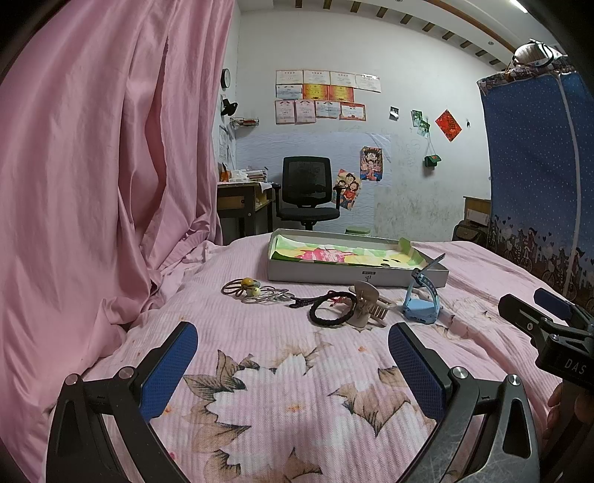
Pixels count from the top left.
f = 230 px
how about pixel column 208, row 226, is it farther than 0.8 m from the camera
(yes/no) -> yes
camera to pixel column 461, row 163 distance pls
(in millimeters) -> In camera coordinates, pixel column 461, row 163 has a depth of 2079 mm.
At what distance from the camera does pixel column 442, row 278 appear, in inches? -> In camera coordinates, pixel column 442, row 278 has a depth of 14.4 in.
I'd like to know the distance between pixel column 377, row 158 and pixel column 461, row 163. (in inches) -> Pixel column 461, row 163 lies at a distance from pixel column 377, row 158 of about 47.2 in.
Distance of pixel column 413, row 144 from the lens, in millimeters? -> The z-distance from the camera to pixel column 413, row 144 is 2057 mm.
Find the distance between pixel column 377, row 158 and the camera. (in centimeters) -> The distance between the lens and pixel column 377, row 158 is 212.7 cm.
